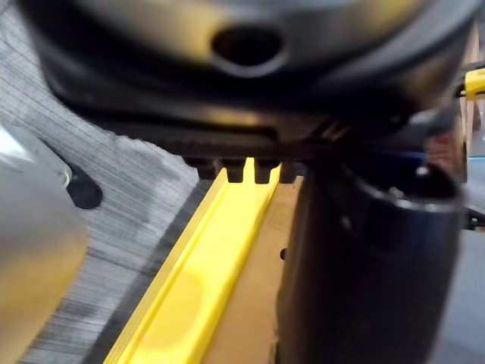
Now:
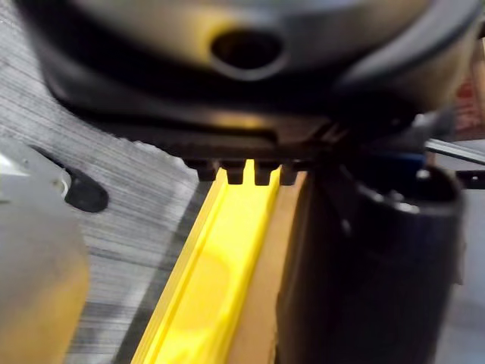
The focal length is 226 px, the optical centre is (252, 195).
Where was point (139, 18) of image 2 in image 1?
on the gripper
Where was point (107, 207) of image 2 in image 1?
[99, 205]
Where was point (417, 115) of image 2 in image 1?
on the gripper
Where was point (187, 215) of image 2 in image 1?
[176, 222]
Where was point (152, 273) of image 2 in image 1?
[134, 276]
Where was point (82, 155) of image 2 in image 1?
[83, 153]
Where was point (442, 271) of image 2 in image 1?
on the gripper
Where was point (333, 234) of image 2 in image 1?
on the gripper
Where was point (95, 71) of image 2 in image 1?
on the gripper
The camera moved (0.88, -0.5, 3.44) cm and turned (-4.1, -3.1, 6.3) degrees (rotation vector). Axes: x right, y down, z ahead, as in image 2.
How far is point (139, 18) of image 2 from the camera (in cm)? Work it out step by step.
Match in image 1: it moves with the camera, so can't triangulate
Depth ≈ 3.9 cm
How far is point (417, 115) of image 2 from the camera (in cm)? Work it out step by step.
Match in image 1: it moves with the camera, so can't triangulate
Depth ≈ 5.5 cm
